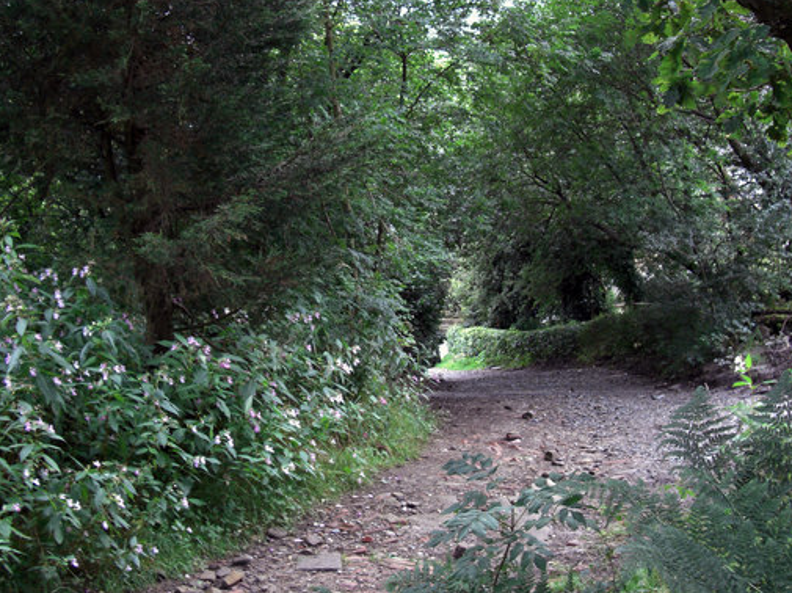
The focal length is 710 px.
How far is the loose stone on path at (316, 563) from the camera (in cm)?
384.2
